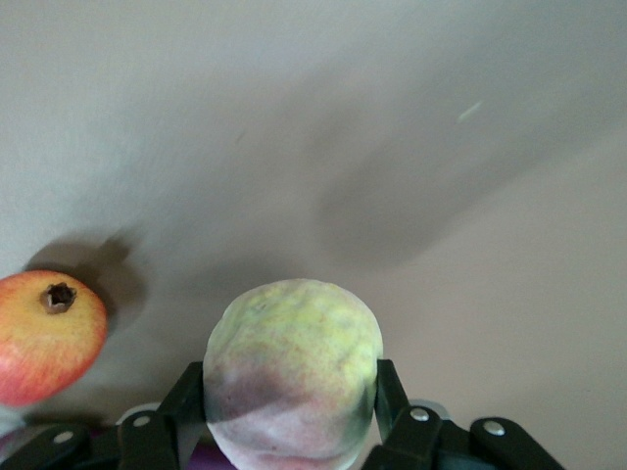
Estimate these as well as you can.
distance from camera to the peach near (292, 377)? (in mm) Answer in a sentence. The distance between the lens and the peach near (292, 377) is 130 millimeters.
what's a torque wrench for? It tightens fasteners to a set torque.
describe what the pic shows A black gripper has a yellow-green and pinkish round fruit between its fingers, with a red and yellow fruit off to the left on a plain pale surface.
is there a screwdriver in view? No, there's no screwdriver in view.
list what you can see A greenish-pink round fruit, a red-yellow fruit with a dark crown-like end, black gripper fingers and a pale surface.
